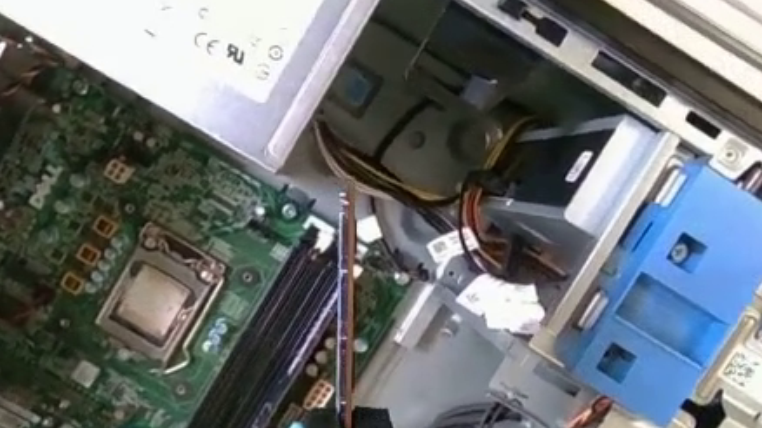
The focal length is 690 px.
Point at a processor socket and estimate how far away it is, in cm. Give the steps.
Pixel: (171, 282)
Endpoints: (132, 348), (188, 244)
Size in pixels = sqrt((188 - 132)^2 + (348 - 244)^2) = 118 px
Actual size: about 6.7 cm
Distance = focal length * actual size / size in pixels = 690 * 6.7 / 118 = 39.2 cm
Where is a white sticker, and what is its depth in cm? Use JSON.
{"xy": [588, 153], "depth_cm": 24.4}
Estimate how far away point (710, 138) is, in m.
0.225
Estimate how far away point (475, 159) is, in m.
0.389
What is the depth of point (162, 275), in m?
0.379
